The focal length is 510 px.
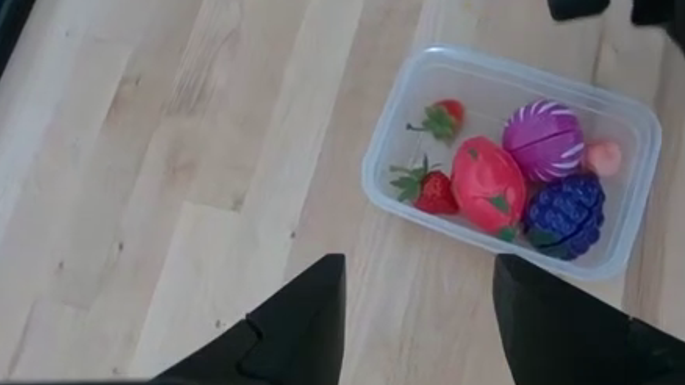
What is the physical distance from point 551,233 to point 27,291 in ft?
1.287

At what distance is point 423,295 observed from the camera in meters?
0.356

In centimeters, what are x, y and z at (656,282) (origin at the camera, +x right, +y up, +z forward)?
(21.4, -6.1, 32.9)

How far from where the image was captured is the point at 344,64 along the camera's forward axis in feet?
1.340

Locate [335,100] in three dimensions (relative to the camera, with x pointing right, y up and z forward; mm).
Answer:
(-5, 72, 402)

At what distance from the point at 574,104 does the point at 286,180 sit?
0.712ft

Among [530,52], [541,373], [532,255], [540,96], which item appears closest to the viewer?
[541,373]

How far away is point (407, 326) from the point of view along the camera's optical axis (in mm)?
353

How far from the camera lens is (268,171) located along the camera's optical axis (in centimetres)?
39.8

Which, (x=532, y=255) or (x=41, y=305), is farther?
(x=41, y=305)

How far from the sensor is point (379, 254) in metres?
0.368

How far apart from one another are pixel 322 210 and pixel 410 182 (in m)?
0.071

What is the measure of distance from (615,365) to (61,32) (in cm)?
51.7

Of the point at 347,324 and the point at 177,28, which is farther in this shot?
the point at 177,28

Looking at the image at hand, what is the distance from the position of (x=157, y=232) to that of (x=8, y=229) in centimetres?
12.8

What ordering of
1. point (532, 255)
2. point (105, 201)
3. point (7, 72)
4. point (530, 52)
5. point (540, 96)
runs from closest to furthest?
point (532, 255), point (540, 96), point (530, 52), point (105, 201), point (7, 72)

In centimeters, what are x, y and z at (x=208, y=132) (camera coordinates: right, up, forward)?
(-10.6, 4.8, 41.5)

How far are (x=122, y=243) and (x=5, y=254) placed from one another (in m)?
0.100

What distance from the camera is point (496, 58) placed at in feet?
1.196

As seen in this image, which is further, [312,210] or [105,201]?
[105,201]

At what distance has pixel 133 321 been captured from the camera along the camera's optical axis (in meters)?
0.389

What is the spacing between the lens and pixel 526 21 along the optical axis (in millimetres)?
390

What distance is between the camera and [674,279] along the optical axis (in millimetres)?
328
